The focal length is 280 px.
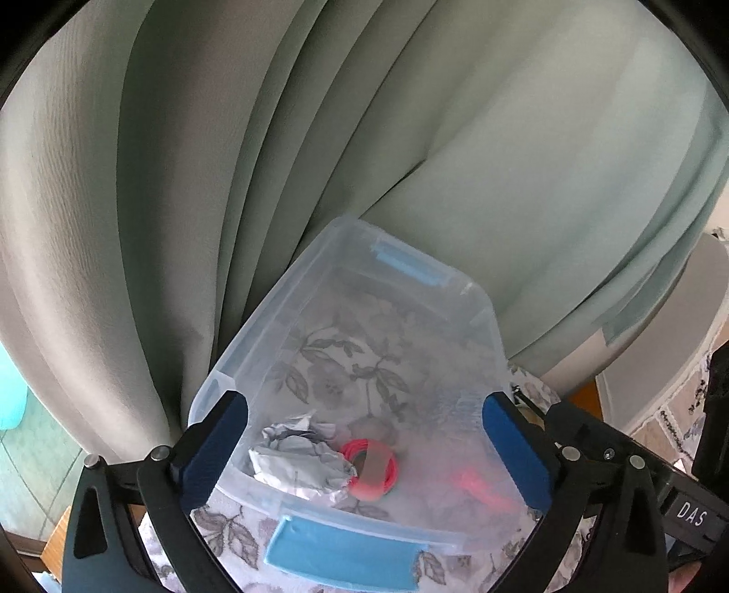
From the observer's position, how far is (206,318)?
0.206 meters

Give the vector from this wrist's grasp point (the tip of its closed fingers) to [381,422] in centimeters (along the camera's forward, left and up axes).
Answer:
(19.6, -2.4, -9.7)

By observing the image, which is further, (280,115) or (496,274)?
(496,274)

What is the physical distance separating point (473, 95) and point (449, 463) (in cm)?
46.3

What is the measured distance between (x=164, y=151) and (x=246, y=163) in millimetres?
97

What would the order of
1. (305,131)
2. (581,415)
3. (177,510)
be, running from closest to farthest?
(177,510), (581,415), (305,131)

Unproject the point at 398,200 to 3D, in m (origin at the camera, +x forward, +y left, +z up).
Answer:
(0.350, -0.049, 0.150)

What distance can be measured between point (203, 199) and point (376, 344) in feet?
1.060

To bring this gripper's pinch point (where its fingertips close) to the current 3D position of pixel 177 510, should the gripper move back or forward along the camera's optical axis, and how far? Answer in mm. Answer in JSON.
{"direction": "back", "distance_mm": 88}

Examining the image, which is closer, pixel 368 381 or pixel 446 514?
pixel 446 514

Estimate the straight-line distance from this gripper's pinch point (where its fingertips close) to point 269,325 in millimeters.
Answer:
75

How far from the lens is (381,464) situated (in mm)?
260

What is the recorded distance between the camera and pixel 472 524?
0.257m

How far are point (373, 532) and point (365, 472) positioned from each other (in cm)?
14.9

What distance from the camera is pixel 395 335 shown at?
44.6 cm

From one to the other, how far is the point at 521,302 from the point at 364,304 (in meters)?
0.264

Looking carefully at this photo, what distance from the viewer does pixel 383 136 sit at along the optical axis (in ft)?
0.967

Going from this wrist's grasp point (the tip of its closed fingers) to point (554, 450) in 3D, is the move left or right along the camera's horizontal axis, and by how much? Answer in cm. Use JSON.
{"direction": "right", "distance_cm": 5.9}

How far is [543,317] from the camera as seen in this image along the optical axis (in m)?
0.410

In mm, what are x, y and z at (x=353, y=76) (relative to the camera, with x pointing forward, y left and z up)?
(230, 9, 266)

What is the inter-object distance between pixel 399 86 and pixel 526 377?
57.5 cm

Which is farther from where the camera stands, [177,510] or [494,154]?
[494,154]

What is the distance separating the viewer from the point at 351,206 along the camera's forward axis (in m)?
0.367

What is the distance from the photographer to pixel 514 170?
0.273m

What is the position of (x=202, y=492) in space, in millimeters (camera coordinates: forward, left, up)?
(62, 48, -54)

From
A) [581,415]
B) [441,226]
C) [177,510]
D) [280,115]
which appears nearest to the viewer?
[177,510]

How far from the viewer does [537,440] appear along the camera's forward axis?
69 millimetres
